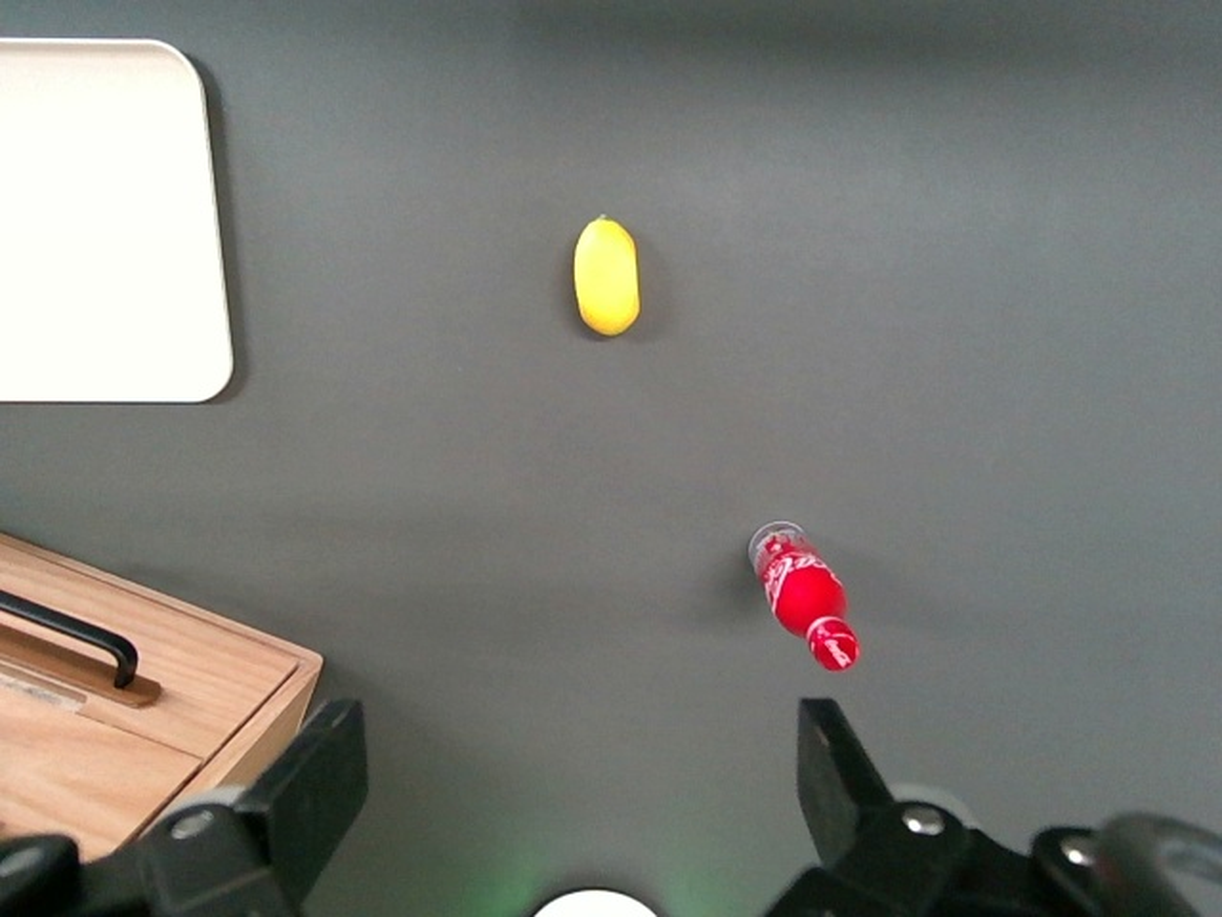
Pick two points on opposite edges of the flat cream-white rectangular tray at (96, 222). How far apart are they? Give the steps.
Physical size ≈ 27.2 cm
Edges: (117, 41), (117, 402)
Size in the image = 402 - 41 = 361 px
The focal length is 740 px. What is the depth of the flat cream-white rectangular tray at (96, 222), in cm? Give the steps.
Depth = focal length · physical size / size in the image = 740 · 27.2 / 361 = 55.8 cm
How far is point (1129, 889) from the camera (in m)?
0.08
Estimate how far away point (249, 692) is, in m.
0.56
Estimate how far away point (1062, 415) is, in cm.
60.3
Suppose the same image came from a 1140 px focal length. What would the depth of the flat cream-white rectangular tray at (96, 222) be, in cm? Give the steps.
Depth = focal length · physical size / size in the image = 1140 · 27.2 / 361 = 85.9 cm
